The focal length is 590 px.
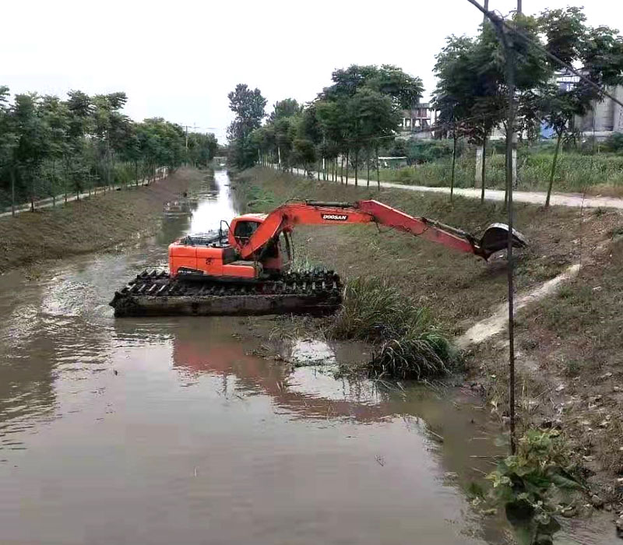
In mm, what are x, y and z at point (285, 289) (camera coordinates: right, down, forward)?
(-606, 389, 13719)

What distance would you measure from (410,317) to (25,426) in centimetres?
673

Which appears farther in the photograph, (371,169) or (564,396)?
(371,169)

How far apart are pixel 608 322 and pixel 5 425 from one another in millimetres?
8764

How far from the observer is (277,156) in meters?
68.1

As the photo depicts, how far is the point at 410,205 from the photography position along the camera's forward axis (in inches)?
862

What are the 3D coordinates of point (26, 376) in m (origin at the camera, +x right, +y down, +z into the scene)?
(-4.93, 1.80, 10.22)

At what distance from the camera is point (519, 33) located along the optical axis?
4.85 metres

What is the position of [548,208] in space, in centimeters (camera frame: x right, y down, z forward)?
(584, -158, 1455)

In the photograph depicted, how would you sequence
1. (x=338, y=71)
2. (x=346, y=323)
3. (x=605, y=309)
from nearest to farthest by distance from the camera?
(x=605, y=309) → (x=346, y=323) → (x=338, y=71)

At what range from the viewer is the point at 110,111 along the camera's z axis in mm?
37812

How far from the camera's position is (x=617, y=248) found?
10633 millimetres

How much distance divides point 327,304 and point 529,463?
8.14 meters

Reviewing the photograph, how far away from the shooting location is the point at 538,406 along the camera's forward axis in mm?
7809

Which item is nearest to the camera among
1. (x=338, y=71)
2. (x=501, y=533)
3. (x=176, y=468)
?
(x=501, y=533)

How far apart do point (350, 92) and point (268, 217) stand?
15.0 m

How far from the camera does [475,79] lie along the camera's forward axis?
14492mm

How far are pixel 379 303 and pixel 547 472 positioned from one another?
674cm

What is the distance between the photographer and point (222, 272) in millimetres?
14055

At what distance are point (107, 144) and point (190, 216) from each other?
715 centimetres

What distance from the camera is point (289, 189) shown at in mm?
46406

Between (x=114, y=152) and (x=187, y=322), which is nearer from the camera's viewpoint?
(x=187, y=322)

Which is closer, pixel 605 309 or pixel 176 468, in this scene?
pixel 176 468
